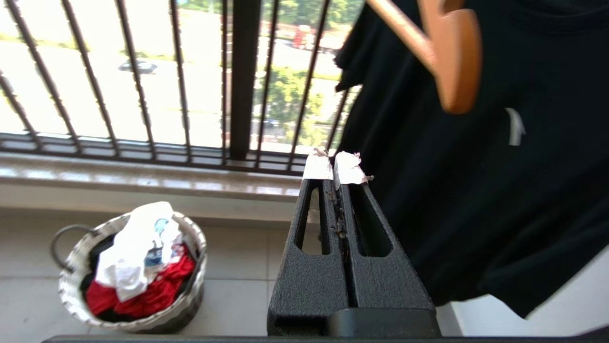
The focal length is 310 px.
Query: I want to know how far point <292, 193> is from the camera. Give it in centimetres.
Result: 130.3 cm
